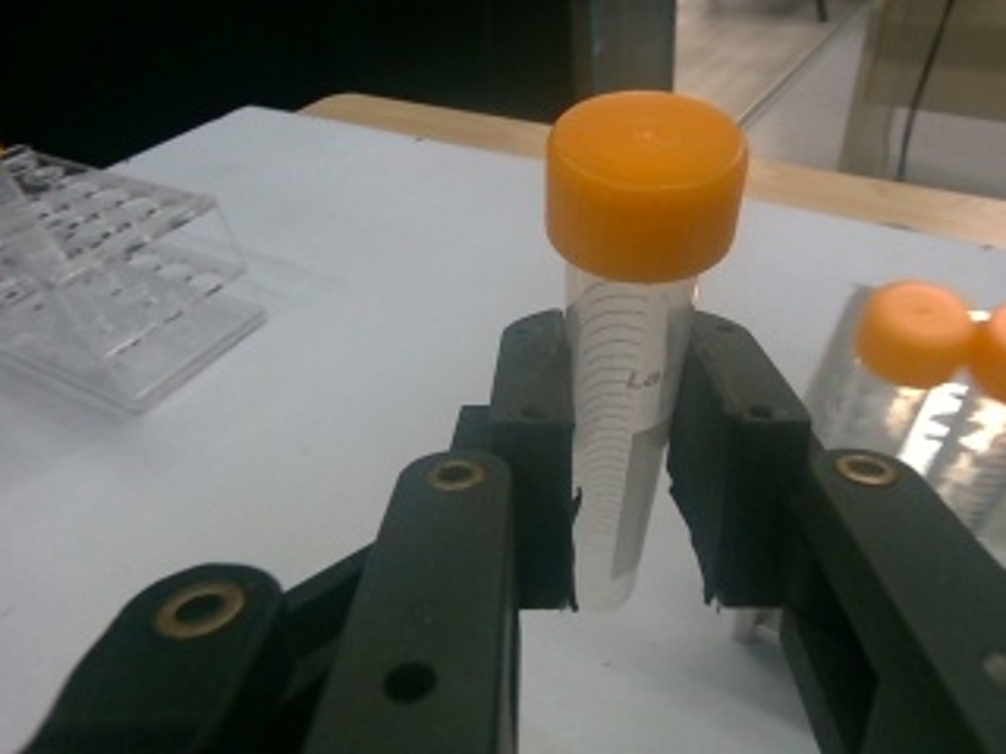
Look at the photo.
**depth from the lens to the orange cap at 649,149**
about 6.0 centimeters

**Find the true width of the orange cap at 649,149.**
about 1.8 centimeters

